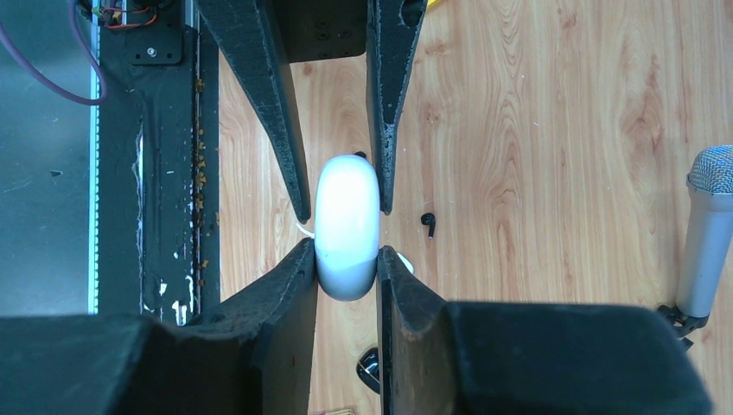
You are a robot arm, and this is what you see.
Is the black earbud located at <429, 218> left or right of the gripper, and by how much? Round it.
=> Right: 9 cm.
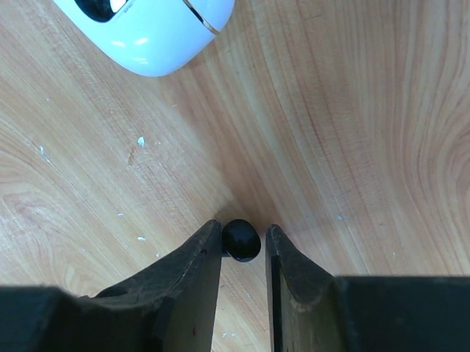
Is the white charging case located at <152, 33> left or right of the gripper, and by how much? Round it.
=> Left: 2 cm.
